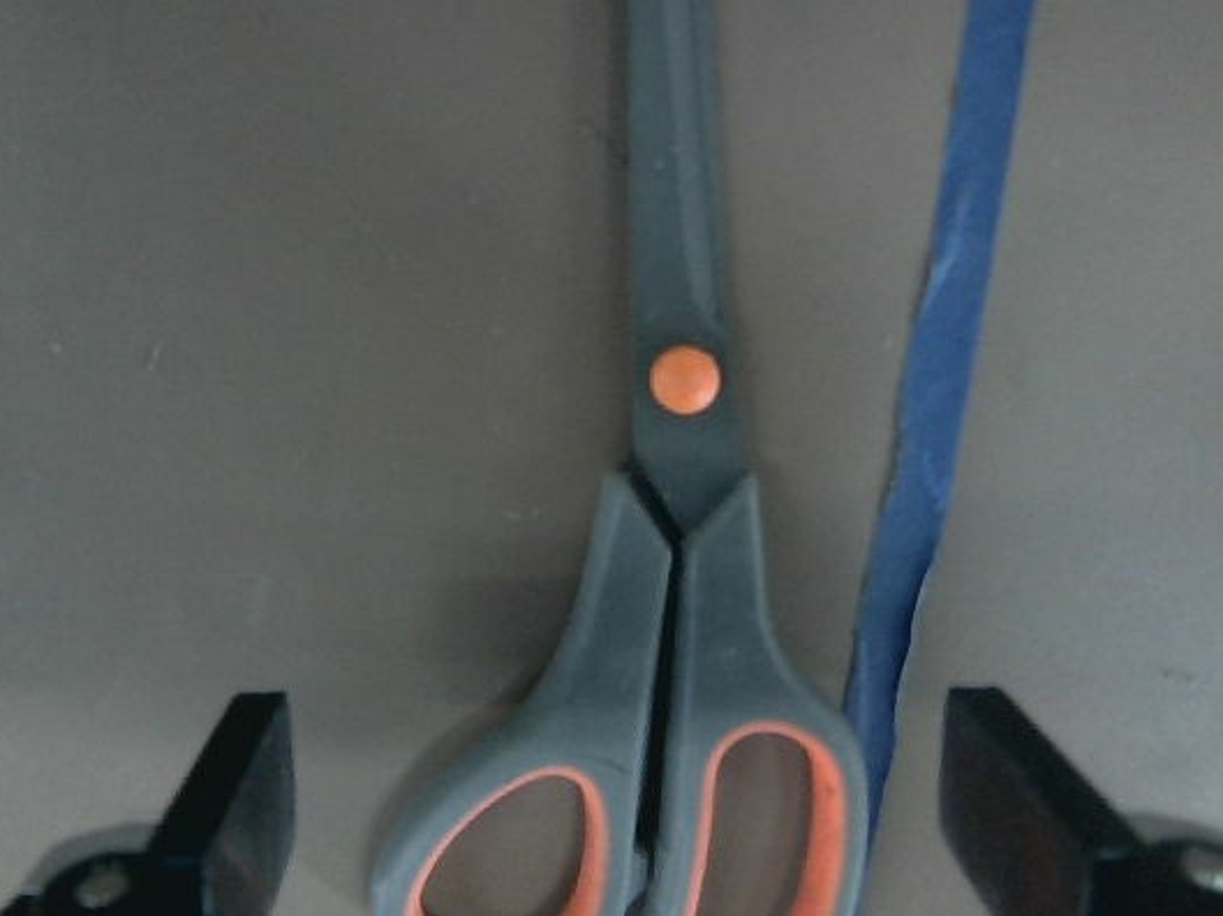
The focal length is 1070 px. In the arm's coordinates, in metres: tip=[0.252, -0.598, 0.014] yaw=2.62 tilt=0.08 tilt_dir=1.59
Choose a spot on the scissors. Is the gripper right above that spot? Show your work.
Scissors: at (666, 674)
Going straight down, the gripper lands at: (608, 790)
Error right in the image ≈ 0.009 m
Error up in the image ≈ 0.016 m
Image right, in the arm's axes = (cos(yaw), sin(yaw)) = (cos(2.62), sin(2.62)) = (-0.867, 0.498)
Image up, in the arm's axes = (-sin(yaw), cos(yaw)) = (-0.498, -0.867)
Move = error right · image right + error up · image up = 0.009 · (-0.867, 0.498) + 0.016 · (-0.498, -0.867) = (-0.016, -0.009) m
New position = tip + move = (0.252, -0.598) + (-0.016, -0.009) = (0.236, -0.607) m
Distance to move = √((-0.016)² + (-0.009)²) = 0.018 m
Lined up (within 0.02 m)? 0.018 < 0.02, so yes
